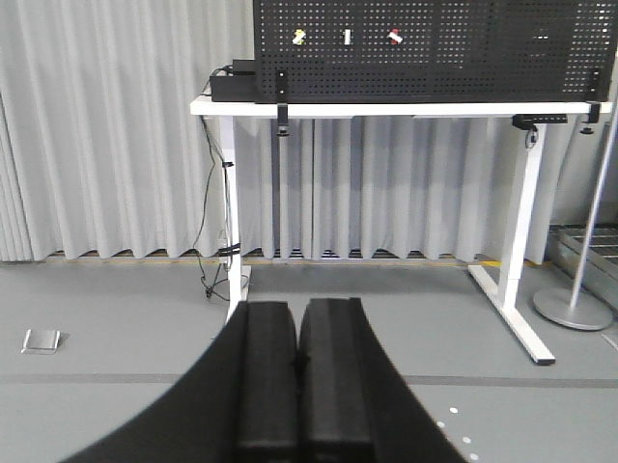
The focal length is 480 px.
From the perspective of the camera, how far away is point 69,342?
1.65 meters

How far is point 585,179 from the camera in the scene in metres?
2.30

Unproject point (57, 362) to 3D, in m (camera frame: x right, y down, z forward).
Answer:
(-0.773, 0.488, 1.549)

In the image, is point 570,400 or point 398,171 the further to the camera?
point 398,171

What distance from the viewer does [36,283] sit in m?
2.04

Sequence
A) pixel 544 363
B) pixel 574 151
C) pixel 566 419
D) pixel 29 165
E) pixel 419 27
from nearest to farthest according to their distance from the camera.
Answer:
1. pixel 419 27
2. pixel 566 419
3. pixel 544 363
4. pixel 29 165
5. pixel 574 151

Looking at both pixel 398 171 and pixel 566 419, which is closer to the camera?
pixel 566 419

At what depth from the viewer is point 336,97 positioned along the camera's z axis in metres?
1.32

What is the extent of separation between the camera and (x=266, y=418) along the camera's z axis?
3.17 inches

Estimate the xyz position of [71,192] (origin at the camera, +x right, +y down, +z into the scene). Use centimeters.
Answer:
(-101.4, -8.3, 215.8)

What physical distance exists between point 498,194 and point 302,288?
976 mm

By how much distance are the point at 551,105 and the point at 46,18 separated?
185.0 centimetres

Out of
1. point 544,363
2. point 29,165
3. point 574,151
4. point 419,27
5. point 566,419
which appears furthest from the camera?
point 574,151

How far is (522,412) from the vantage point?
4.517 feet

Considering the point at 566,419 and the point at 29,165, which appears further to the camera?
the point at 29,165

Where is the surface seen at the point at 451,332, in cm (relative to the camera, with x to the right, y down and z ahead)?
(55.9, 44.3, 174.9)

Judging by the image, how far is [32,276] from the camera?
2096 mm

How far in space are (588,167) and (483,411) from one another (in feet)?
4.75

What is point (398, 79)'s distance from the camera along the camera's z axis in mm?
1308

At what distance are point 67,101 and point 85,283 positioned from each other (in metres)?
0.77

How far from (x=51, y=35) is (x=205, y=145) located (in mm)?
741

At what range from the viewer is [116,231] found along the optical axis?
224.3 centimetres

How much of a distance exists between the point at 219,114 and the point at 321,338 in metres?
1.27
